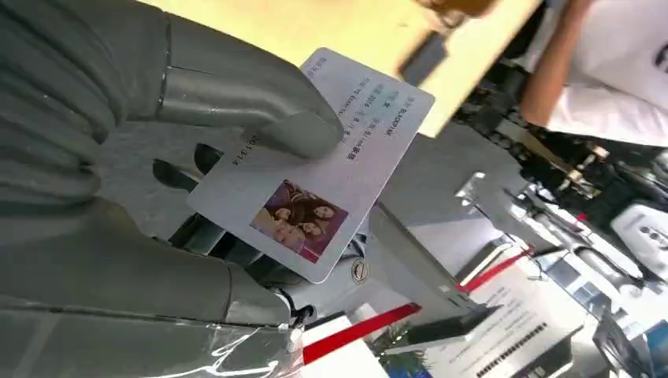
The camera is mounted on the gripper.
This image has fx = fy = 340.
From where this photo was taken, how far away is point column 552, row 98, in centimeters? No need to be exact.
81 centimeters
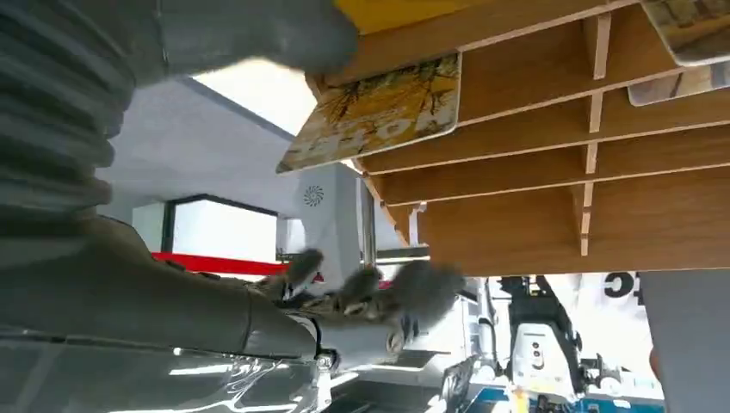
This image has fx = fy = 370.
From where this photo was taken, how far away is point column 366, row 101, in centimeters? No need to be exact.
13 centimeters
